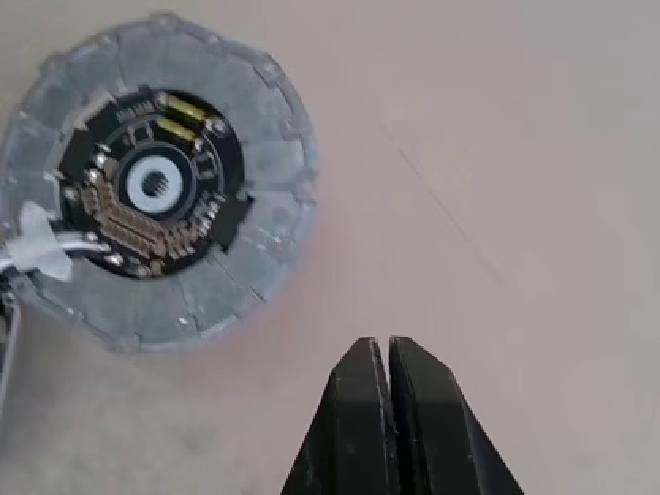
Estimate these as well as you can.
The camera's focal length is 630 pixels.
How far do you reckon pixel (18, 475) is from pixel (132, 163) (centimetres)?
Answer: Approximately 9 cm
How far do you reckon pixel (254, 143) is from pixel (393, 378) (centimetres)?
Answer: Approximately 9 cm
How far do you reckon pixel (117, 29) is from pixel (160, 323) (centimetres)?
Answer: Approximately 8 cm
